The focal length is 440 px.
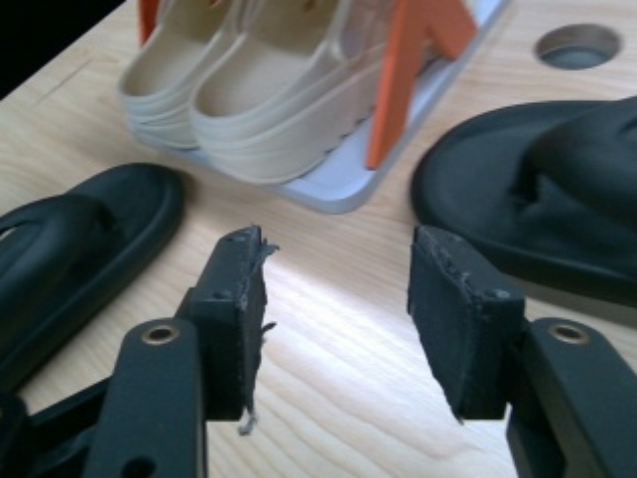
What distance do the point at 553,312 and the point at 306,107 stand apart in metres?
0.16

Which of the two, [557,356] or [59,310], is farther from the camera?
[59,310]

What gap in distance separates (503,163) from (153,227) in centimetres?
20.9

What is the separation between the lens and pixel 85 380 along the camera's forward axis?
0.804ft

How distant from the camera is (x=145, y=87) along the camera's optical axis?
1.051 feet

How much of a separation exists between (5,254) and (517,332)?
0.961ft

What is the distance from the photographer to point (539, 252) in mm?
198

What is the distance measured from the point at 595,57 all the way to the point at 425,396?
25.3 cm

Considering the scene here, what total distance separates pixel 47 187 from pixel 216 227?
0.629 ft

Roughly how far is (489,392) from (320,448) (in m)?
0.13

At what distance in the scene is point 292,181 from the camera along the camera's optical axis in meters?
0.27

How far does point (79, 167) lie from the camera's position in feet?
1.23

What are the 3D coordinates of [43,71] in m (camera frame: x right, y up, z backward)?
(-0.337, 0.206, -0.518)

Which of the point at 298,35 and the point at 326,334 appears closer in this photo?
the point at 326,334

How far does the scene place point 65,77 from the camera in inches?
19.34

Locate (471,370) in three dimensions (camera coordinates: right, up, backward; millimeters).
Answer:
(27, -23, -77)

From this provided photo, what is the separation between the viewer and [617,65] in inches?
10.77

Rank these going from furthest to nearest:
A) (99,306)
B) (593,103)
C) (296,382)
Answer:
(99,306) → (593,103) → (296,382)

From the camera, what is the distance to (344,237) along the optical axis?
253 millimetres

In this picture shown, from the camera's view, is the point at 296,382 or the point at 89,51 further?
the point at 89,51

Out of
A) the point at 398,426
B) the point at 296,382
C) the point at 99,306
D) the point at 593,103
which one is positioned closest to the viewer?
the point at 398,426

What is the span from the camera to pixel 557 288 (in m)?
0.20

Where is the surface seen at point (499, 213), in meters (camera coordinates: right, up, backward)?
(0.088, 0.012, -0.215)
